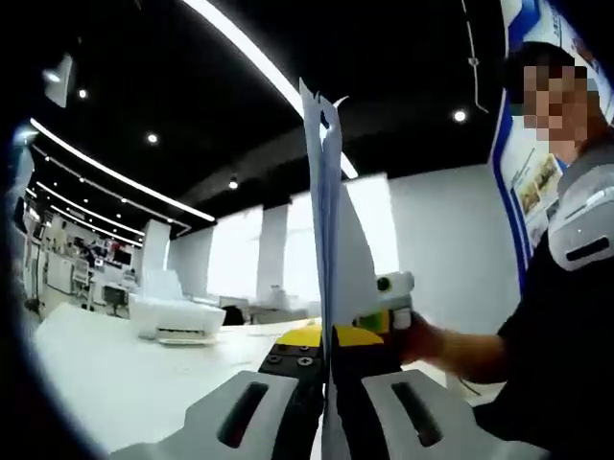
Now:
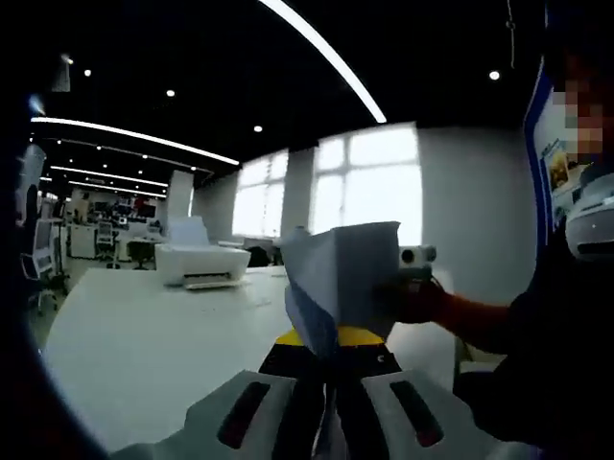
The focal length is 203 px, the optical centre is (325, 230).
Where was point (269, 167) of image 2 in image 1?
[243, 224]
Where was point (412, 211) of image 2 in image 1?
[387, 261]
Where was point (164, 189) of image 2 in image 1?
[140, 237]
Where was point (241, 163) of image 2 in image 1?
[216, 219]
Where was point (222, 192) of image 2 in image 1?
[197, 247]
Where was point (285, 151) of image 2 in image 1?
[259, 208]
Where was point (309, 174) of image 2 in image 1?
[283, 232]
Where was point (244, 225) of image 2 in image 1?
[217, 285]
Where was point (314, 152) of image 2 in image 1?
[287, 210]
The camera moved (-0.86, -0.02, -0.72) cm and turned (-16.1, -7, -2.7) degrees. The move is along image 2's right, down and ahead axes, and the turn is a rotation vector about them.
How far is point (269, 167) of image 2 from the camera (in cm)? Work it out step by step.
Same point in image 1: (243, 224)
Lens distortion: small
With the camera's turn undone = (243, 224) rotated by (16.1, 7, 2.7) degrees = (269, 163)
Disparity in y = 163 − 167 = -4 px, too small to triangulate
Depth by eye ≈ 419.6 cm
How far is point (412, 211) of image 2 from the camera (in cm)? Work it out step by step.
Same point in image 1: (387, 261)
Lens distortion: too large to triangulate
Depth by eye ≈ 250.3 cm
